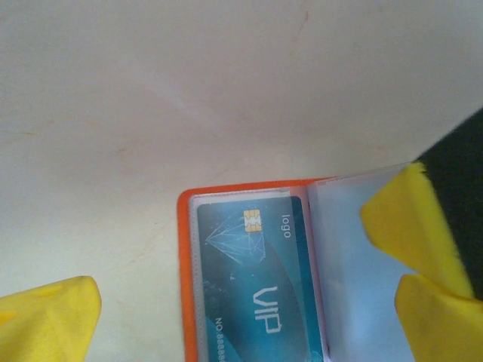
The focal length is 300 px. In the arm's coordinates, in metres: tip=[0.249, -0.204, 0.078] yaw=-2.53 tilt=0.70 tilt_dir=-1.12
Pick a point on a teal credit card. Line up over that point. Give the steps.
Teal credit card: at (259, 303)
Spot straight below the gripper: (231, 277)
Error right in the image ≈ 0.014 m
Error up in the image ≈ -0.013 m
Image right, in the arm's axes = (cos(yaw), sin(yaw)) = (cos(-2.53), sin(-2.53)) = (-0.819, -0.574)
Image up, in the arm's axes = (-sin(yaw), cos(yaw)) = (0.574, -0.819)
Move = error right × image right + error up × image up = 0.014 × (-0.819, -0.574) + (-0.013) × (0.574, -0.819) = (-0.019, 0.003) m
New position = tip + move = (0.249, -0.204) + (-0.019, 0.003) = (0.230, -0.201) m
Length of the move = √((-0.019)² + 0.003²) = 0.019 m
Lined up before moving (within 0.02 m)? 0.019 < 0.02, so yes
